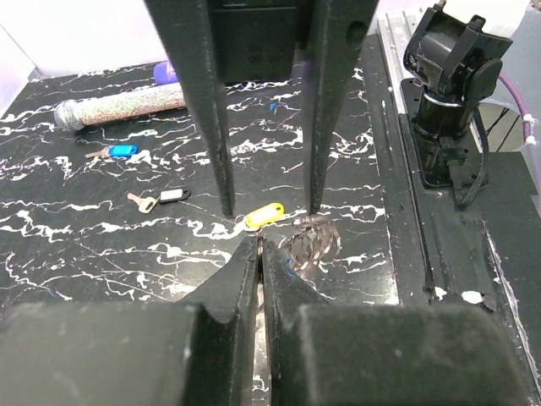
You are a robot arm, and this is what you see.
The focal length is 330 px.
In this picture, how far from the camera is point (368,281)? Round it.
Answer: I'd estimate 14in.
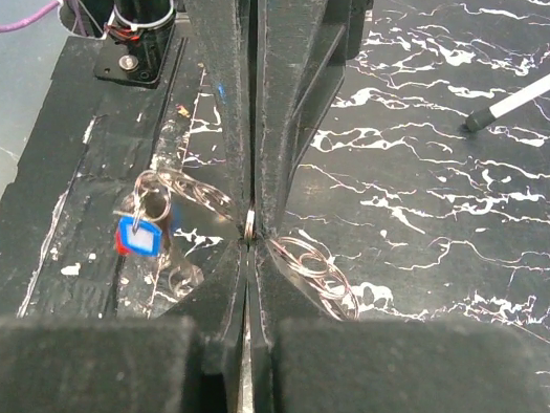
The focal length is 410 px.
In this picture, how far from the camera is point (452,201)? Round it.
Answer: I'd estimate 16in.
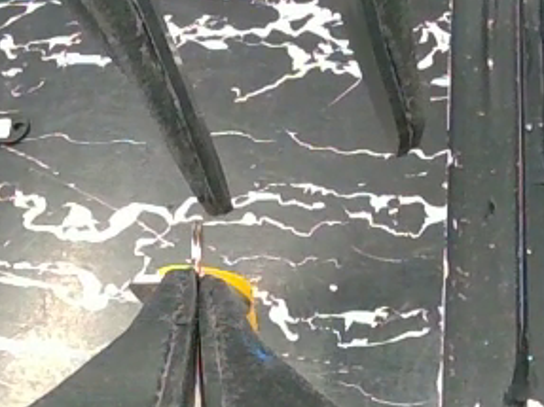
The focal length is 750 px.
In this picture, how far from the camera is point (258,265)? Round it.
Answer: I'd estimate 15in.
